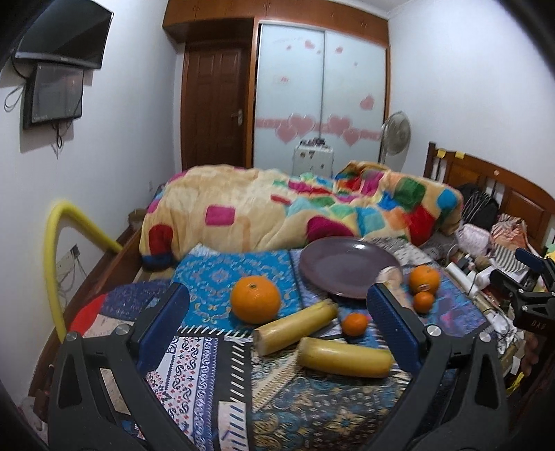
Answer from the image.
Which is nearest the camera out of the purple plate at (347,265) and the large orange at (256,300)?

Looks like the large orange.

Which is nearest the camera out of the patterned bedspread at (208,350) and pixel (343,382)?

Pixel (343,382) is the nearer one.

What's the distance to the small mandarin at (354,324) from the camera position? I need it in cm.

It's 23.1 centimeters away.

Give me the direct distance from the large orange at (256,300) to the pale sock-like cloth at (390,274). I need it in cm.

19.7 centimeters

